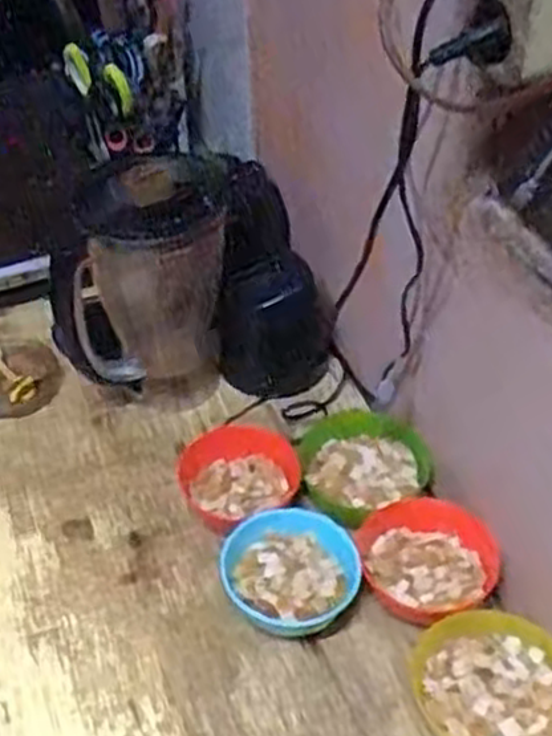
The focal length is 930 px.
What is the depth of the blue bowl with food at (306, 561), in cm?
80.3
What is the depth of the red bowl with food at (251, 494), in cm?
87.7
